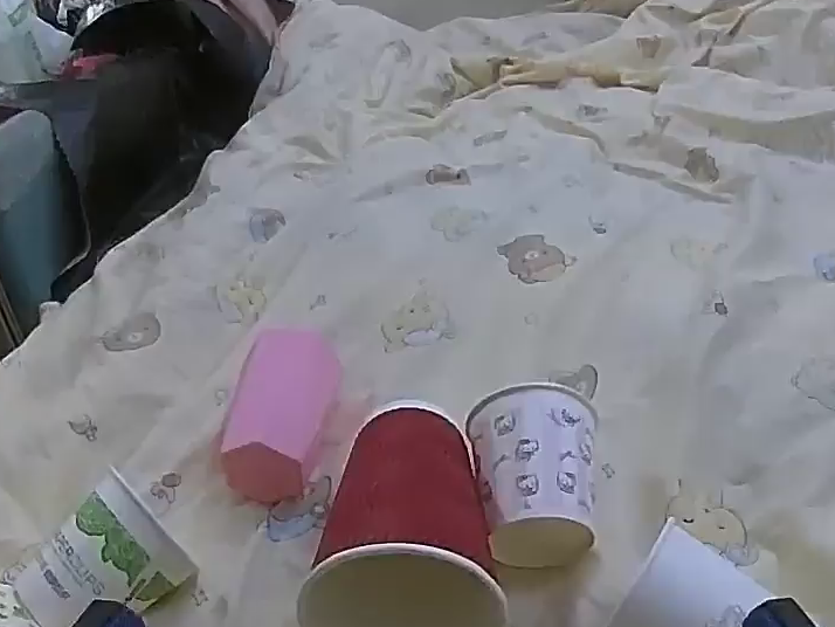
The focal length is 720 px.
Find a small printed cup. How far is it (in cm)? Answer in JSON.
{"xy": [532, 434], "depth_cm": 33.7}
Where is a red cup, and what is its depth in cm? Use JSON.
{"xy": [402, 598], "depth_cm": 27.9}
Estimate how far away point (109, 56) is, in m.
1.02
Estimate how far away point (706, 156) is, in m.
0.71
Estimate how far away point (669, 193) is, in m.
0.66
